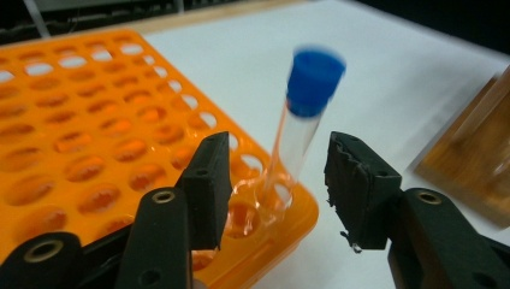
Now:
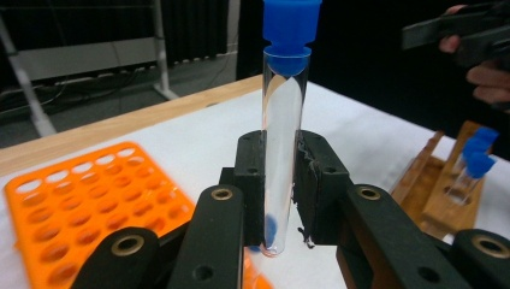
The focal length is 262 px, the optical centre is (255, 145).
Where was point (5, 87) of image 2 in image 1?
[18, 19]
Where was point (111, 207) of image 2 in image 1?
[95, 95]
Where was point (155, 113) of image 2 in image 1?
[166, 24]
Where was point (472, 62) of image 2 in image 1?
out of view
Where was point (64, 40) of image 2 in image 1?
out of view
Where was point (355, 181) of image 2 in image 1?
[411, 105]
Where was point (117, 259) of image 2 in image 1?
on the gripper
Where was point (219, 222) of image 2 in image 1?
on the gripper
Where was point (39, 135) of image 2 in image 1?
hidden
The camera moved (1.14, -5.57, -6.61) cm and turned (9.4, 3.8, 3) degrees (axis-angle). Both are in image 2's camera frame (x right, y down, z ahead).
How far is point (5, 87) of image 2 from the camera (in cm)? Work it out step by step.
Match in image 1: (18, 19)
Lens distortion: small
With the camera's turn undone = (18, 19) rotated by (-9.4, -3.8, -3) degrees = (-5, 75)
Parallax in y = 75 - 87 = -12 px
Pixels from centre = 75 - 145 = -70 px
Depth = (focal length * move down - pixels from centre * move ahead) / parallax = (262 * (-5.57) - (-70) * (-6.61)) / (-12) = (-1459.34 - 462.7) / (-12) = -1922.04 / (-12) = 160.2 cm
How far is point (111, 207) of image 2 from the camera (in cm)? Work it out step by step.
Match in image 1: (95, 95)
Lens distortion: small
With the camera's turn undone = (95, 95) rotated by (-9.4, -3.8, -3) degrees = (71, 146)
Parallax in y = 146 - 207 = -61 px
Pixels from centre = 146 - 145 = 1 px
Depth = (focal length * move down - pixels from centre * move ahead) / parallax = (262 * (-5.57) - 1 * (-6.61)) / (-61) = (-1459.34 - (-6.61)) / (-61) = -1452.73 / (-61) = 23.8 cm
